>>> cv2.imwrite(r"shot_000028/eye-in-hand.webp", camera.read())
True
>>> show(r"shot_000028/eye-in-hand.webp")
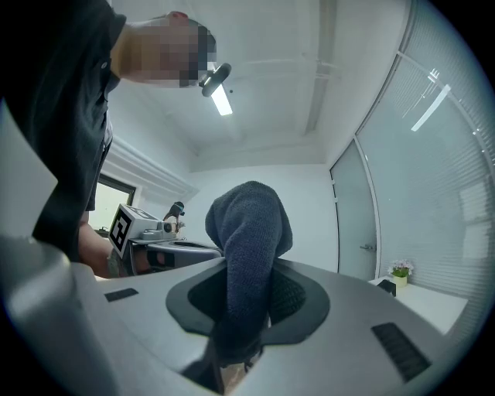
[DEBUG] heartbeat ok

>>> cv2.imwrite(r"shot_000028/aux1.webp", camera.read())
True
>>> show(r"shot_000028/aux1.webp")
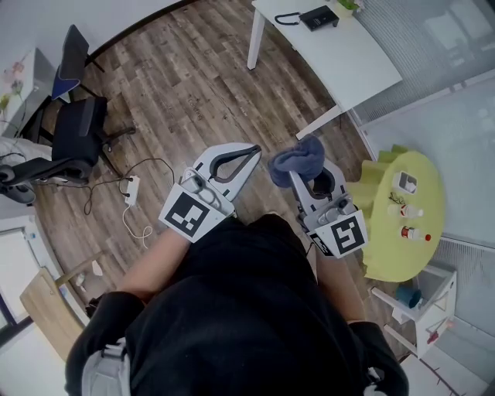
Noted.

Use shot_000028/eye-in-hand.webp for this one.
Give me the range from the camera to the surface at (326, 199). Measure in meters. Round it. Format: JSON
{"value_m": 1.8}

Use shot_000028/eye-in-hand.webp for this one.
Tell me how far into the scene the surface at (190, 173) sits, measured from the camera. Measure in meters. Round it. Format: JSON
{"value_m": 2.8}

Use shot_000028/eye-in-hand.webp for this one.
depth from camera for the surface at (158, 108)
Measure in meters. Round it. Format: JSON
{"value_m": 1.7}

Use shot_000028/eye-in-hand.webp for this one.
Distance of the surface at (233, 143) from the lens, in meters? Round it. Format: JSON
{"value_m": 2.7}

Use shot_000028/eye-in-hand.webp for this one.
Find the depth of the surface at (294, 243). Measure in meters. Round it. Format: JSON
{"value_m": 1.8}

